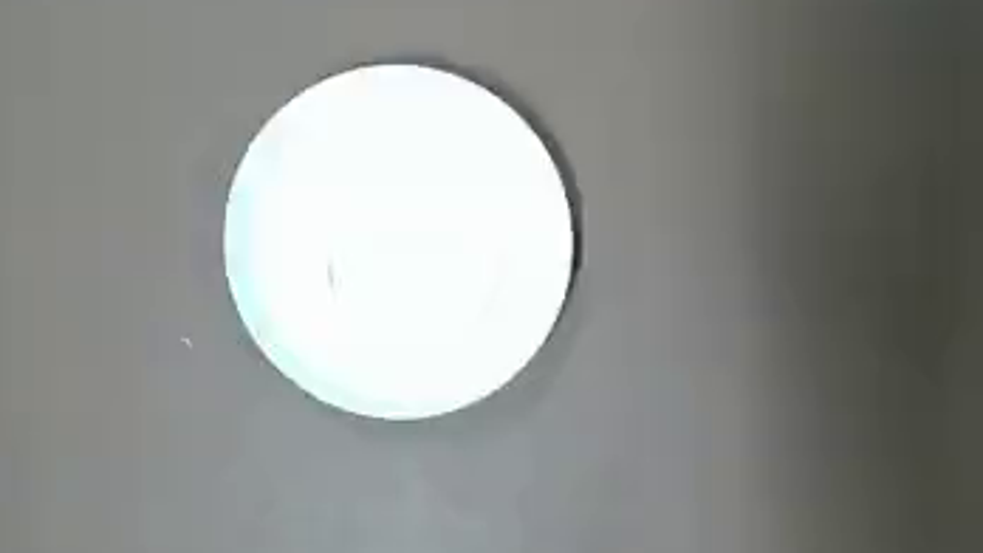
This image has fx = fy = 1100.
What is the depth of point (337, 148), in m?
0.583
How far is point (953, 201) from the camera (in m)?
0.579
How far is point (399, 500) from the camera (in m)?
0.611
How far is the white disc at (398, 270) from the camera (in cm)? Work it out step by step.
Physical size ≈ 18.6 cm
Edges: (398, 66), (398, 418)
Size in pixels = 418 - 66 = 352 px
Distance = focal length · physical size / size in pixels = 1100 · 18.6 / 352 = 58.1 cm
